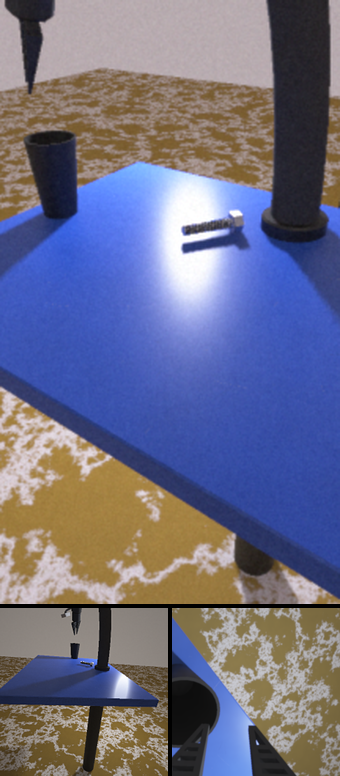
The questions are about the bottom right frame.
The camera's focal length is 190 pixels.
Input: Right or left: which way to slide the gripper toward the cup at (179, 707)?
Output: left
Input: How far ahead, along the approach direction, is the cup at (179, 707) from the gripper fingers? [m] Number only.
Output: 0.113
